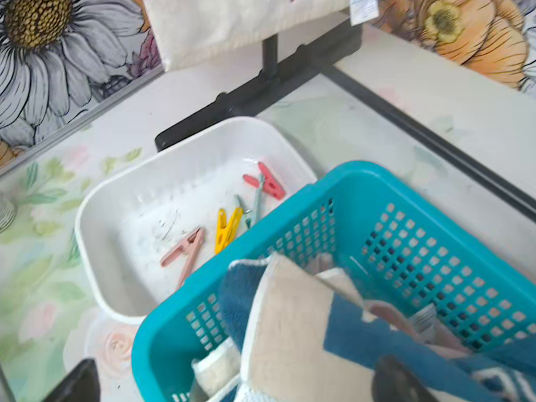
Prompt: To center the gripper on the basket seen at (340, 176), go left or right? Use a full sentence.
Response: With the gripper as reference, the basket seen at (340, 176) sits to the right.

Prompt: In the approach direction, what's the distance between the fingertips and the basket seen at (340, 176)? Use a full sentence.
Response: The axial distance from the jaws to the basket seen at (340, 176) is 8.9 inches.

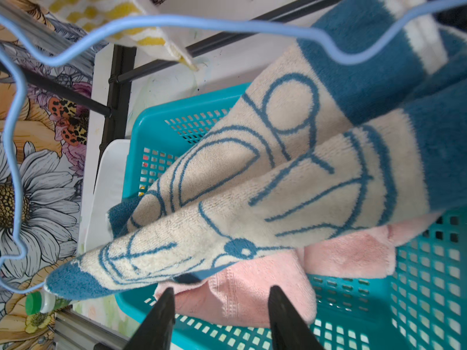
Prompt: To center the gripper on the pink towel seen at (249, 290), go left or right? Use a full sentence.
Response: With the gripper as reference, the pink towel seen at (249, 290) sits to the right.

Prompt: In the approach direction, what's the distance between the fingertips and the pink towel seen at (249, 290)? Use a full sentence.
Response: The axial distance from the jaws to the pink towel seen at (249, 290) is 3.7 inches.

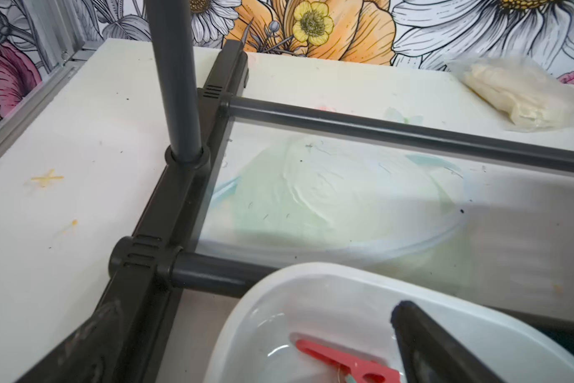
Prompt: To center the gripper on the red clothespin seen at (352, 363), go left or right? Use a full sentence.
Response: With the gripper as reference, the red clothespin seen at (352, 363) sits to the right.

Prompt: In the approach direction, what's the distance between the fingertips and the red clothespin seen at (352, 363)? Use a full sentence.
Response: The axial distance from the jaws to the red clothespin seen at (352, 363) is 1.0 inches.

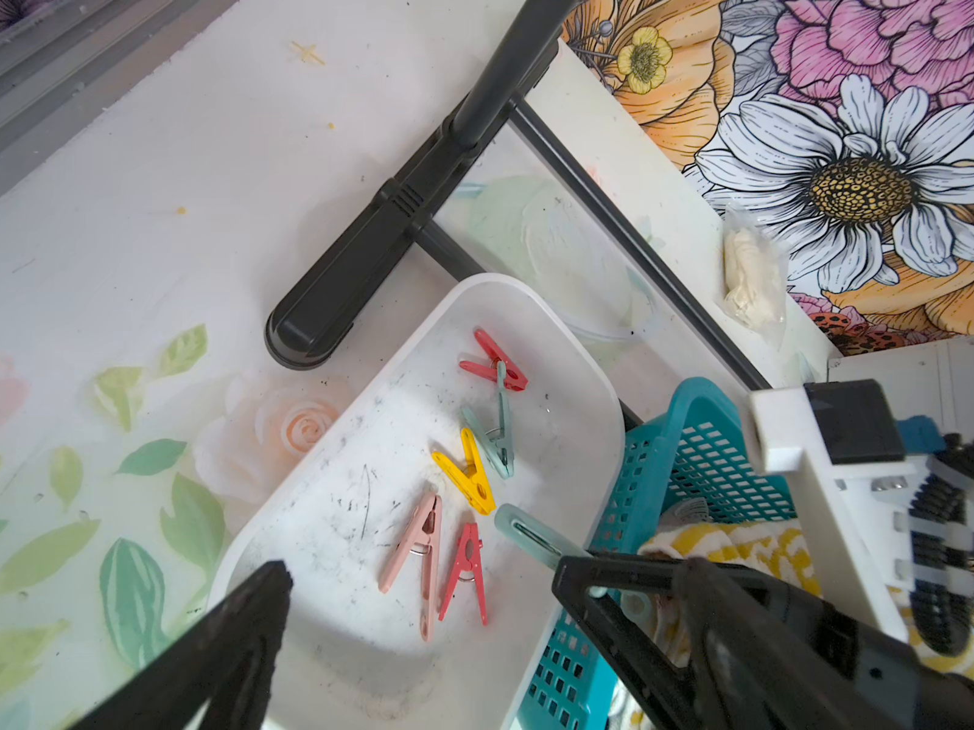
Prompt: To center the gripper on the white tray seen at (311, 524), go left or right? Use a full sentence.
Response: With the gripper as reference, the white tray seen at (311, 524) sits to the left.

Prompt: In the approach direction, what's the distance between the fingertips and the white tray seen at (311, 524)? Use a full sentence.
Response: The axial distance from the jaws to the white tray seen at (311, 524) is 4.2 inches.

